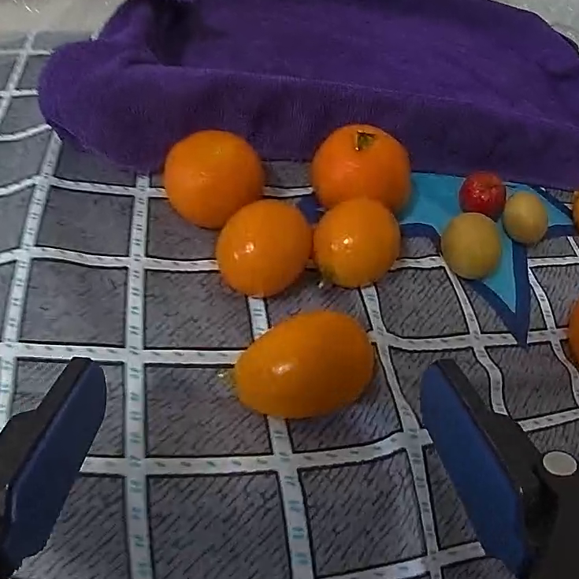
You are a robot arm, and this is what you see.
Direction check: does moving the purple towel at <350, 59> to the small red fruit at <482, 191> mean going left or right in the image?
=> Right.
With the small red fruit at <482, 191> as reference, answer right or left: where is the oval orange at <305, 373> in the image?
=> Left.
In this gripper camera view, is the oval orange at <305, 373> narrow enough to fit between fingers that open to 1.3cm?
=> No.
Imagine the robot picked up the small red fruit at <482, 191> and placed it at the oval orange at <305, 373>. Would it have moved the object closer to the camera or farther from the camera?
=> Closer.
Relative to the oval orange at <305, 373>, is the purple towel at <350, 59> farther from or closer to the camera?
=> Farther.
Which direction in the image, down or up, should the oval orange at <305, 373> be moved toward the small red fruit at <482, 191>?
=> Up.
